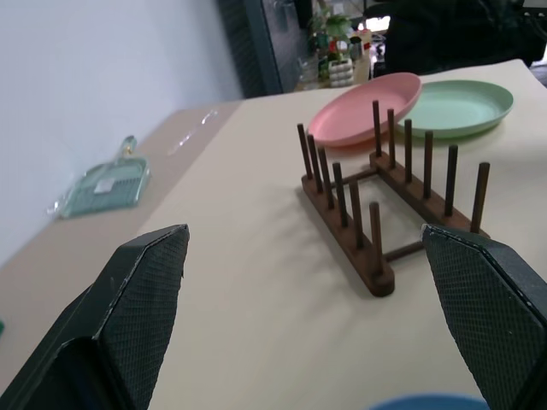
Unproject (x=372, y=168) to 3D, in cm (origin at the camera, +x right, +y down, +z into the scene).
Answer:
(13.5, -5.3, 45.6)

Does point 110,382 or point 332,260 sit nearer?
point 110,382

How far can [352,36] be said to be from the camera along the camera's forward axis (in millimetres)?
1333

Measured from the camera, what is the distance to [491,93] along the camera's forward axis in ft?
1.775

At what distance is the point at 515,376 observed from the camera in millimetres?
64

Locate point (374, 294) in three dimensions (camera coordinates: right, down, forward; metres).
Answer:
(0.090, 0.076, 0.296)

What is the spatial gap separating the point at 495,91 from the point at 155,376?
64.3 centimetres

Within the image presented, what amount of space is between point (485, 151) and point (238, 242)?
344 mm

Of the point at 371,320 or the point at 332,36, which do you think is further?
the point at 332,36

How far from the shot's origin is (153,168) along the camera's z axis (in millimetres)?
651

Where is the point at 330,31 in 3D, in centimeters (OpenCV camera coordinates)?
(19.5, -59.6, 112.2)

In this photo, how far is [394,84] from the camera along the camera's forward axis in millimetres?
576

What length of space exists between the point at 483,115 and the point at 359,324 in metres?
0.424

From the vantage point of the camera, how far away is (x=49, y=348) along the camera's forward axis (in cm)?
5.5

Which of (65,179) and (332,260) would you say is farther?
(65,179)

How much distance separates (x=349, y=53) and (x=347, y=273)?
45.56 inches

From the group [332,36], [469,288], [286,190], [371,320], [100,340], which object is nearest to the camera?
[100,340]

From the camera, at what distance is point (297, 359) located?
265mm

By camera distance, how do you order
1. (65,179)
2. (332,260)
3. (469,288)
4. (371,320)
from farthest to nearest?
1. (65,179)
2. (332,260)
3. (371,320)
4. (469,288)

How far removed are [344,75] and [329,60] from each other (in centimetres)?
11.8

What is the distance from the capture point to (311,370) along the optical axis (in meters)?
0.254

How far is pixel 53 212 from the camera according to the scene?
22.49 inches

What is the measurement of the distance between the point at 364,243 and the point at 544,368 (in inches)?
11.04
